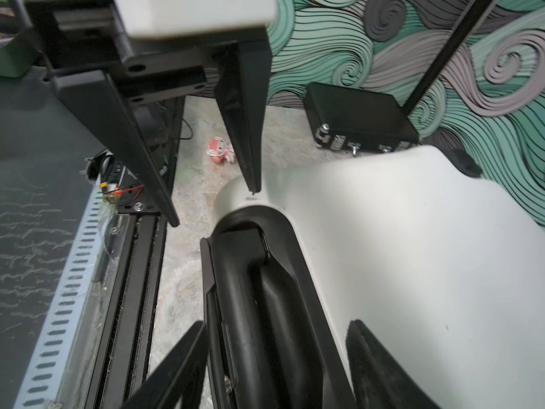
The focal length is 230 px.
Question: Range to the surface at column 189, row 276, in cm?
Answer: 37.1

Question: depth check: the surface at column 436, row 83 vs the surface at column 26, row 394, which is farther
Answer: surface at column 436, row 83

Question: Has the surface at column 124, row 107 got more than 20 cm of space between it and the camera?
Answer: no

